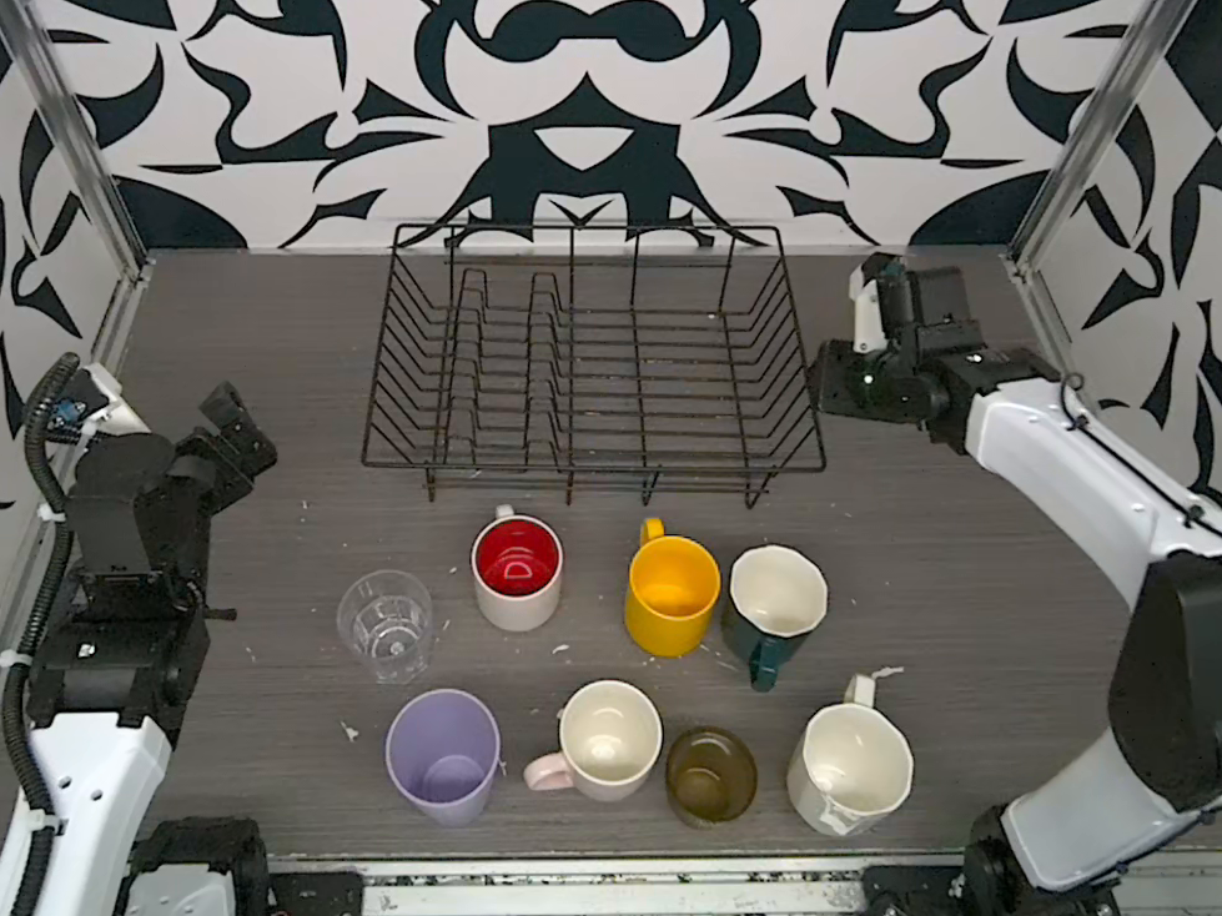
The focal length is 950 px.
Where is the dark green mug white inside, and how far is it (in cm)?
(774, 590), 85.9 cm
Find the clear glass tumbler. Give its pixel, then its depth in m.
(385, 622), 0.910 m
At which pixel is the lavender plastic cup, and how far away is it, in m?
(443, 744), 0.729 m
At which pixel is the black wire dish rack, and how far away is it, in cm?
(569, 352), 110.3 cm
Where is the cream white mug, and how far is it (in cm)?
(854, 763), 83.2 cm
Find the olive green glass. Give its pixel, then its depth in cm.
(710, 775), 82.3 cm
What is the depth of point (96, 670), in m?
0.524
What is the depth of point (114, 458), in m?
0.564
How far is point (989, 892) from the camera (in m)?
0.668
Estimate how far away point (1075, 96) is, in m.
1.108
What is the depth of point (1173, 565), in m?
0.470
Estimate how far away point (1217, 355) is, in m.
0.941
